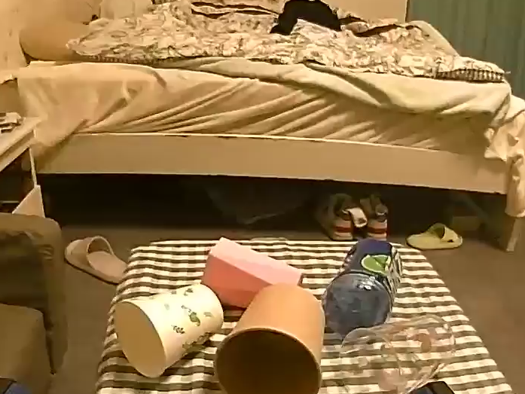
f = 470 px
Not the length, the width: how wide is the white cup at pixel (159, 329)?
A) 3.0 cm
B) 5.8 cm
B
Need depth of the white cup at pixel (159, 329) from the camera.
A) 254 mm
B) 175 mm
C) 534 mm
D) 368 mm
D
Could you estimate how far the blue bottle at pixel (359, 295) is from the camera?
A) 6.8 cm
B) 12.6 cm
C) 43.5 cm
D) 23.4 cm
C
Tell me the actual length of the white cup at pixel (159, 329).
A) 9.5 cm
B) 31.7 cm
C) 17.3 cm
A
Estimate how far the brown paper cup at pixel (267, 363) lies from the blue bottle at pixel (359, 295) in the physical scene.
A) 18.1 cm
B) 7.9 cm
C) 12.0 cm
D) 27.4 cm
C
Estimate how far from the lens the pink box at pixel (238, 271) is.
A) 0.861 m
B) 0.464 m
B
